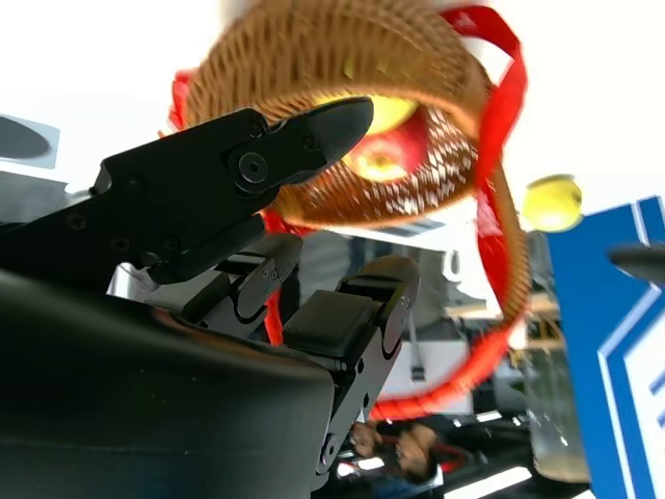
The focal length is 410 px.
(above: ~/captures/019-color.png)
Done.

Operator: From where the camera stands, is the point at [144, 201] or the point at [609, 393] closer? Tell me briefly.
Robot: Looks like the point at [144, 201].
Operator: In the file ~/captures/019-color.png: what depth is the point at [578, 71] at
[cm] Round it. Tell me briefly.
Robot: Looks like 32 cm.
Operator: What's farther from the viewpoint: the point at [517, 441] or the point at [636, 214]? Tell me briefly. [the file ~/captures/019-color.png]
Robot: The point at [517, 441], I'd say.
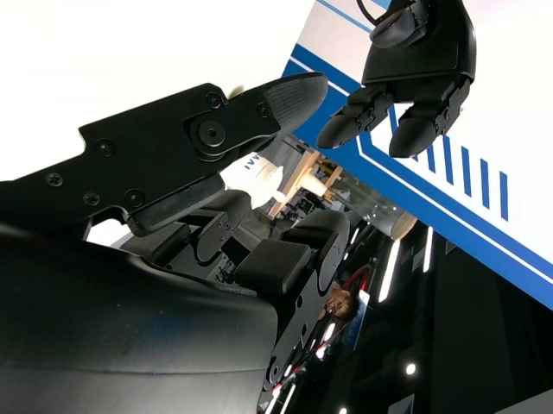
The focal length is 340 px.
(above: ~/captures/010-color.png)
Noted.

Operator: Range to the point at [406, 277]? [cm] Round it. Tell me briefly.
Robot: Roughly 462 cm.
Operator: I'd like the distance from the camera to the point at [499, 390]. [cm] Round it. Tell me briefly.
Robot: 246 cm.
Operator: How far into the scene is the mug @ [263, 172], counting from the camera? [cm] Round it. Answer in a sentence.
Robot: I'd say 62 cm.
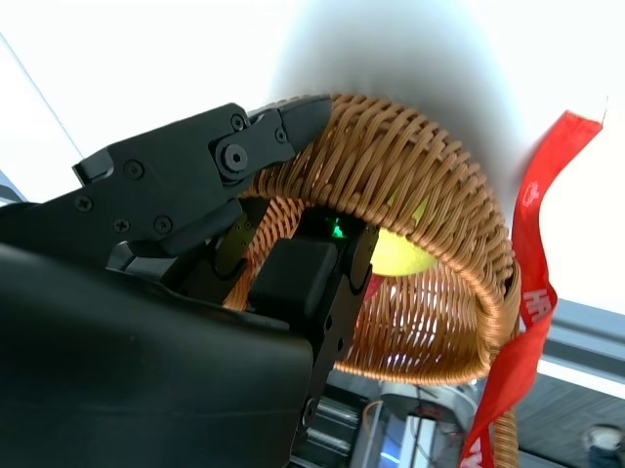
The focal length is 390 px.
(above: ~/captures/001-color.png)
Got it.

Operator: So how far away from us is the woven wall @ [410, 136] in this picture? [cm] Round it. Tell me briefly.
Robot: Approximately 13 cm.
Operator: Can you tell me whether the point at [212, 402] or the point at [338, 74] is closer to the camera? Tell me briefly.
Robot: The point at [212, 402].
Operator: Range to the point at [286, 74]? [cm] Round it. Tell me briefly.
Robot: Close to 22 cm.
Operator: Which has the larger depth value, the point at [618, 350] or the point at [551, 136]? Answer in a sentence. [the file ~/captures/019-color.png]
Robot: It would be the point at [618, 350].
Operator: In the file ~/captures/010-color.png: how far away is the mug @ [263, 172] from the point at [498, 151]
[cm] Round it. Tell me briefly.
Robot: Straight line: 78 cm.
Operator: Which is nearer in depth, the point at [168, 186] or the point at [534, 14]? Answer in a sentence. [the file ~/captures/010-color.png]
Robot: The point at [168, 186] sits closer.
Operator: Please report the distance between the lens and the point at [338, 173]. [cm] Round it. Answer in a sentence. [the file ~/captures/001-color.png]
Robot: I'd say 12 cm.
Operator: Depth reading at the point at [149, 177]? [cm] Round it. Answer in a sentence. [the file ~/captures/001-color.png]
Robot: The depth is 8 cm.
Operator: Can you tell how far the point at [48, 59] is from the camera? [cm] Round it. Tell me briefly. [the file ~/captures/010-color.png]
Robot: Approximately 22 cm.
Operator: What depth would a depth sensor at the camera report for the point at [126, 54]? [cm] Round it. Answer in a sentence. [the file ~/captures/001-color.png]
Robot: It's roughly 24 cm from the lens.
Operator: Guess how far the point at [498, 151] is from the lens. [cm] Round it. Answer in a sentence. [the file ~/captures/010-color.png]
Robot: The point at [498, 151] sits about 100 cm away.
